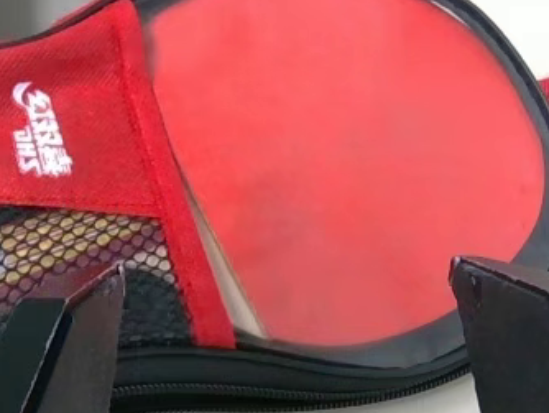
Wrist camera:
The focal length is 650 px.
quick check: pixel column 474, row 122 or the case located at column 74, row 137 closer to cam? case located at column 74, row 137
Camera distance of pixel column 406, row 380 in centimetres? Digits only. 20
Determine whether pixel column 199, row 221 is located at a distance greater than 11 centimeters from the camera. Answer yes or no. yes
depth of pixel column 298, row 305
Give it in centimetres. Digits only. 20
